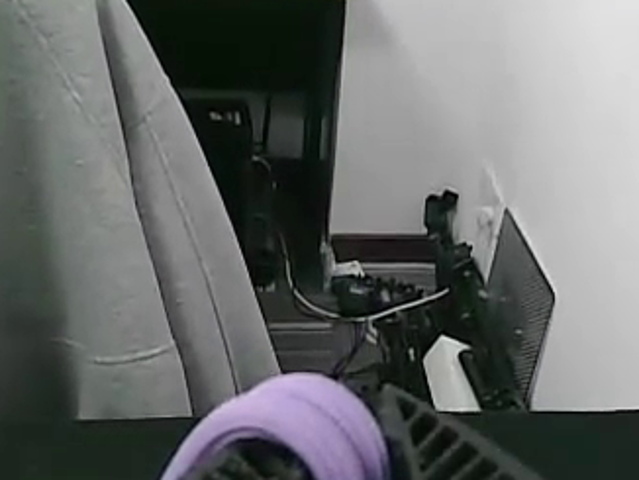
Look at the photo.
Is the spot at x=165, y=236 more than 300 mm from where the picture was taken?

Yes

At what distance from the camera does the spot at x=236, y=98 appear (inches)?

78.3

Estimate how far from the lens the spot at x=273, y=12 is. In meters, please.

1.899

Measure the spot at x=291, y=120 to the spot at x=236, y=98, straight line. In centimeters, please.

13.4

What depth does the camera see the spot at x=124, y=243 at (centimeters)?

76.3

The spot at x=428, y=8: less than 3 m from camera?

Yes

